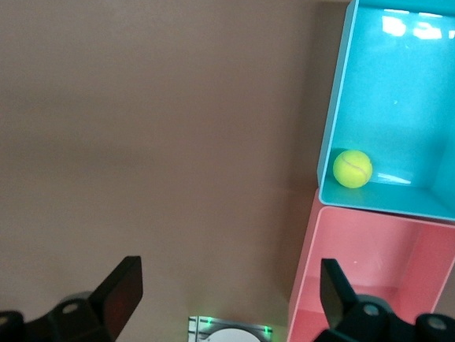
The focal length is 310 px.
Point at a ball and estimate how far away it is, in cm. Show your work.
Pixel: (352, 168)
Edges: (333, 169), (371, 169)
Size in pixels = 371 − 333 = 38 px
Real size ≈ 6.3 cm
Depth = focal length × real size ÷ size in pixels = 310 × 6.3 ÷ 38 = 51.4 cm
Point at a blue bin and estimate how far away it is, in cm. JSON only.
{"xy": [417, 98], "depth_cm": 51.8}
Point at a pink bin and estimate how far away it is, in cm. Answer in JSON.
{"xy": [394, 258], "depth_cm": 61.6}
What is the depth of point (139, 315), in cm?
70.8
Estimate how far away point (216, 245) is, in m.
0.634
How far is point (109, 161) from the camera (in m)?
0.590
